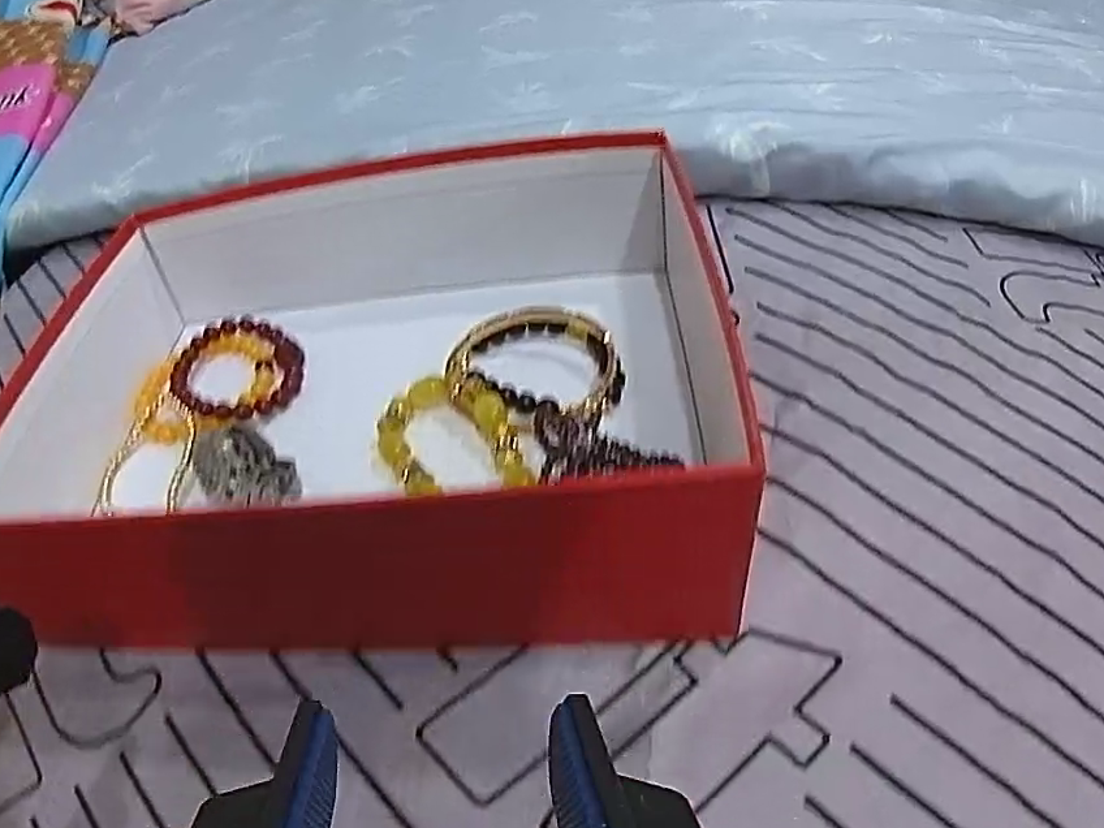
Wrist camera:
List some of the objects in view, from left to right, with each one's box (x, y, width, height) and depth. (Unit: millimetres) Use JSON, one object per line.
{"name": "dark bead bracelet", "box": [168, 316, 137, 107], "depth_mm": 319}
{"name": "gray stone pendant", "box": [193, 422, 108, 84], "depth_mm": 267}
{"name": "gold bangle", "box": [376, 376, 160, 117], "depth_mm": 270}
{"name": "gold bangle", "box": [445, 306, 180, 116], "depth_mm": 285}

